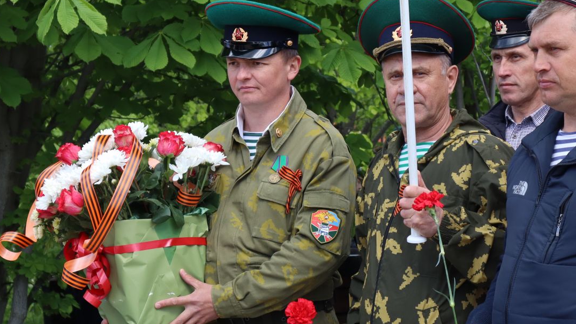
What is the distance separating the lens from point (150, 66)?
4.77 m

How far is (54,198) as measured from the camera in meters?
3.00

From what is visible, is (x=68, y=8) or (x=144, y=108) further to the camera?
(x=144, y=108)

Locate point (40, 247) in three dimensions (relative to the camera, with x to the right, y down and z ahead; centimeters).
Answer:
(-152, 53, 587)

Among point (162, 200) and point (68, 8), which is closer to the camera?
point (162, 200)

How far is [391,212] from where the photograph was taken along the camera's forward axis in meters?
3.06

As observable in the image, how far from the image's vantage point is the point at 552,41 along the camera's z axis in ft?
7.50

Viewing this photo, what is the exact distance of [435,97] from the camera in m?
3.14

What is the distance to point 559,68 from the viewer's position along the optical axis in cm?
227

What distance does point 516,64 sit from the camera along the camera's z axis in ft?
12.8

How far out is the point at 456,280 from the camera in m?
2.91

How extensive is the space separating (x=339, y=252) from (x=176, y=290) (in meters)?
0.58

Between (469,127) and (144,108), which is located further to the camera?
(144,108)

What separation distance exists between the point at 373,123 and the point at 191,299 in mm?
6566

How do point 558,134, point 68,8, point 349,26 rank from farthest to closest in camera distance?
point 349,26 → point 68,8 → point 558,134

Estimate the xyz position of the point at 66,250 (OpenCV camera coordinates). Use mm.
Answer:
(-718, 286, 3097)

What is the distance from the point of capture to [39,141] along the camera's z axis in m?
6.24

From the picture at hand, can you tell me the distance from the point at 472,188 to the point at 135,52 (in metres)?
2.45

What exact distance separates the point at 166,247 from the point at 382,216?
707mm

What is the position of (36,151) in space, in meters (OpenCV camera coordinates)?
(-1.65, -0.07, 6.27)

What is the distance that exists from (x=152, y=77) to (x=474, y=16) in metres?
1.92

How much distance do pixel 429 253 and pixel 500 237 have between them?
8.8 inches

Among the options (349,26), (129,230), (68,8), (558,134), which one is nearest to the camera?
(558,134)
